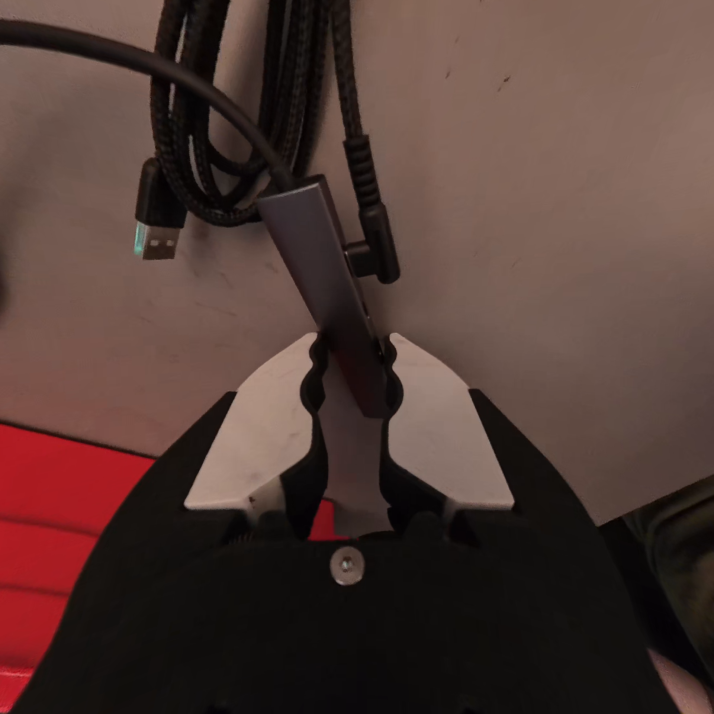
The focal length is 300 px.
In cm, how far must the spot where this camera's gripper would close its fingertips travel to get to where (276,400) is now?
6.3

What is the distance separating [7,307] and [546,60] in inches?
8.98

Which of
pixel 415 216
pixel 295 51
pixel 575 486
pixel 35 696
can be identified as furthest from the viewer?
pixel 575 486

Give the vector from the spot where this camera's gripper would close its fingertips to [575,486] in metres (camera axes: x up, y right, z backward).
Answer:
(-0.109, 0.170, -0.089)

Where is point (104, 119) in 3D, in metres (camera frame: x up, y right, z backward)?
(0.075, -0.080, -0.095)

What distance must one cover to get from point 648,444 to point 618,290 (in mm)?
136

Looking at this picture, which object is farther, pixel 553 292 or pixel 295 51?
pixel 553 292

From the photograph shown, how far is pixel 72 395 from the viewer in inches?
6.64

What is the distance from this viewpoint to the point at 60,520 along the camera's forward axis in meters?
0.154

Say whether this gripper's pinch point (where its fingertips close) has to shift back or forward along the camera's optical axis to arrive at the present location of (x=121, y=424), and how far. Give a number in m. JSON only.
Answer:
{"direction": "forward", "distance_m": 0.040}

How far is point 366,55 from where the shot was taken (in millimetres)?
87

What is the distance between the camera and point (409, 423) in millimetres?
82

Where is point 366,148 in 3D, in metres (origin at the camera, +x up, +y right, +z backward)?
(0.054, 0.003, -0.077)

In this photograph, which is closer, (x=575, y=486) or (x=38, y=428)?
(x=38, y=428)

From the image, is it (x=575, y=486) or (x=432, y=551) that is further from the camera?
(x=575, y=486)

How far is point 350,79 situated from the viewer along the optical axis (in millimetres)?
72

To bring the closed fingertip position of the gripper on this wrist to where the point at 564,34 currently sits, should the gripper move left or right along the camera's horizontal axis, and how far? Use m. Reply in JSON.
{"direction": "right", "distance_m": 0.059}

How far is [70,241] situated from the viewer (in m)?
0.118

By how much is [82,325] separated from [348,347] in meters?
0.127

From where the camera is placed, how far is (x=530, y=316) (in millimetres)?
140

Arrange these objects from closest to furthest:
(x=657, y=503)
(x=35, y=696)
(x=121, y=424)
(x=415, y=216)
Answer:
(x=35, y=696), (x=415, y=216), (x=121, y=424), (x=657, y=503)

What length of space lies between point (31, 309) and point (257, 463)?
147 millimetres

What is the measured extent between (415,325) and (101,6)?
0.460 ft

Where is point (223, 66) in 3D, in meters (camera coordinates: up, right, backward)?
(0.085, -0.039, -0.088)

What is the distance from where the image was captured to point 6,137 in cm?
9.8

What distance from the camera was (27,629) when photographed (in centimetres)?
12.2

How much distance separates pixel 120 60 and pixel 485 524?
0.422ft
